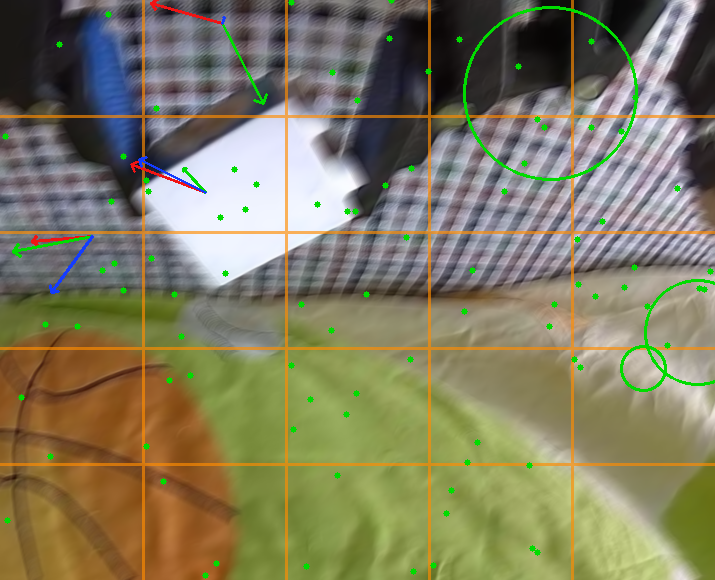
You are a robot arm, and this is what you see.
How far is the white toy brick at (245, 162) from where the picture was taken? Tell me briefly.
It's about 0.090 m away.
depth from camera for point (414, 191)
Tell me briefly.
It's 0.235 m away.
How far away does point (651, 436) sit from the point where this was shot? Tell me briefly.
It's about 0.239 m away.
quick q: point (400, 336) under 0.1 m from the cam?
Nope
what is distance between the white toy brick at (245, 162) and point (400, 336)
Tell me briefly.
approx 0.193 m
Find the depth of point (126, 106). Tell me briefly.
Looks like 0.082 m.
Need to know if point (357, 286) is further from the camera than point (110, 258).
Yep
